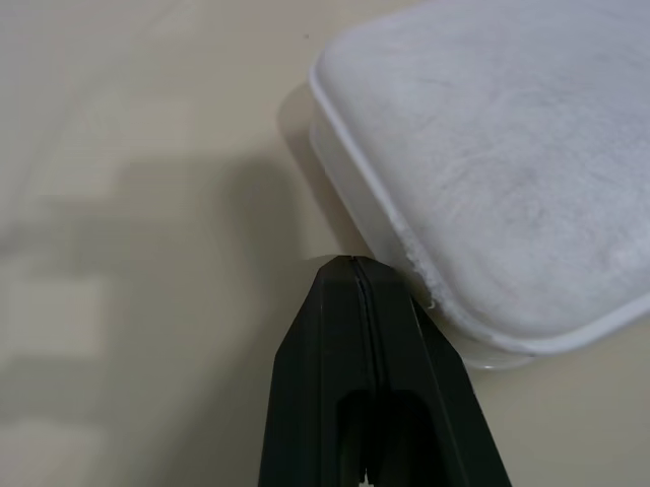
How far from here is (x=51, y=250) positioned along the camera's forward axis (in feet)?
0.368

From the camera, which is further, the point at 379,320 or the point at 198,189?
the point at 198,189

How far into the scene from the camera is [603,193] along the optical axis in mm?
74

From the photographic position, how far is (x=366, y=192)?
0.270 ft

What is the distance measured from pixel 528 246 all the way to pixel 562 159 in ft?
0.070

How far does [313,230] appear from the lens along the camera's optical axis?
0.108 metres

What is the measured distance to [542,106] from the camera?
0.275 feet

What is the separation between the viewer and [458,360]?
6.0 cm

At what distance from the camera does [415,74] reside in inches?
3.43

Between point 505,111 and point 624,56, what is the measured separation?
1.39 inches

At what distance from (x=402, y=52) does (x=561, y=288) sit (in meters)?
0.062

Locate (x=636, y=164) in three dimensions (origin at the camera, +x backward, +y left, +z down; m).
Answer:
(-0.077, -0.060, -0.016)

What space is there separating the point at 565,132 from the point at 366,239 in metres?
0.047

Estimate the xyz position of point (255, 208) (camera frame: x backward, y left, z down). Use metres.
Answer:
(-0.112, 0.019, -0.010)

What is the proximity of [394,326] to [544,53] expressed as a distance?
2.99 inches

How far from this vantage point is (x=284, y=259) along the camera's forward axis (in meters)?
0.105

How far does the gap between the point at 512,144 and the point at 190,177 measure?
87 millimetres

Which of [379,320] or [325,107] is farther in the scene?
[325,107]

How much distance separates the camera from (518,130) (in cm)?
8.1

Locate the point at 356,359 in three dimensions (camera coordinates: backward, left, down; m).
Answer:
(-0.060, -0.005, 0.017)

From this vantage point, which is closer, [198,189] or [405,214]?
[405,214]
